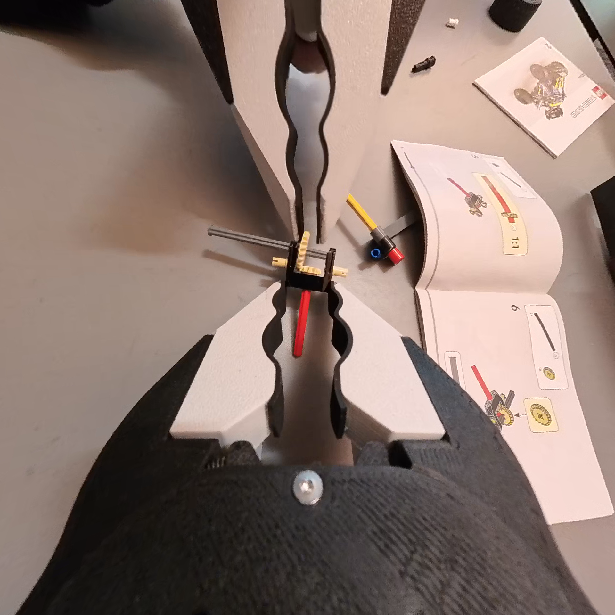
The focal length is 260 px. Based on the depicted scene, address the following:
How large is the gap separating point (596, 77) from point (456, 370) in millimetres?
395

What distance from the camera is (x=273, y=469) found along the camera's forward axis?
52 mm

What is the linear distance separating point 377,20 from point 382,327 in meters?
0.11

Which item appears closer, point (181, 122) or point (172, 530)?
point (172, 530)

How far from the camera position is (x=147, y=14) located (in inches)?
7.81

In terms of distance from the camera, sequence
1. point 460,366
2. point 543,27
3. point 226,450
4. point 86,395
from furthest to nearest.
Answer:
point 543,27 → point 460,366 → point 86,395 → point 226,450

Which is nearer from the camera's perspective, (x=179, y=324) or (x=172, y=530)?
(x=172, y=530)

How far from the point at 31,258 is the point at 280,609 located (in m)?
0.19

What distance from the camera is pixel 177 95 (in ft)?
0.60

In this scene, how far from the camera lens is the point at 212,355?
0.278 feet

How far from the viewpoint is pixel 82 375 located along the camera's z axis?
125mm

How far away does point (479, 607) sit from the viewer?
0.04 m

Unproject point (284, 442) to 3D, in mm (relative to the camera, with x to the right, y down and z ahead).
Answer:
(-12, 69, 133)

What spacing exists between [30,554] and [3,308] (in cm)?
10.9

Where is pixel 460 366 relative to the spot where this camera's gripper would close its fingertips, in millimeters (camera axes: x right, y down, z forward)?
(94, 51, 7)

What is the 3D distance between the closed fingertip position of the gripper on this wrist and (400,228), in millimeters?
77

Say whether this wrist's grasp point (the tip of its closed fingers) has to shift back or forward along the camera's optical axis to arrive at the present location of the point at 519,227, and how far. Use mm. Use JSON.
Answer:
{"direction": "forward", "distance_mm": 20}

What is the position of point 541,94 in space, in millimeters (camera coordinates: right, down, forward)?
(231, -210, 255)

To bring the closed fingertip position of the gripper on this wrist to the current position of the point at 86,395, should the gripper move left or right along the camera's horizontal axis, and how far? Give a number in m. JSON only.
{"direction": "left", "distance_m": 0.106}

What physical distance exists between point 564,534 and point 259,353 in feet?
0.66

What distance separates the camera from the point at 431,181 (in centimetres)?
17.9

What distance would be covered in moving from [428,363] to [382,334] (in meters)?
0.02

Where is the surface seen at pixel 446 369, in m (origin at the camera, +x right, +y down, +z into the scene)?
(0.085, 0.038, 0.157)

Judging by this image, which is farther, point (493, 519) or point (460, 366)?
point (460, 366)

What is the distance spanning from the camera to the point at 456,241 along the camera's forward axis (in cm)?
16.3

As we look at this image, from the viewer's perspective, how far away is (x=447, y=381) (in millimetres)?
76

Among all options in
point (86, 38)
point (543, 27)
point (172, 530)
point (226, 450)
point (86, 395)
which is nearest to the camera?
point (172, 530)
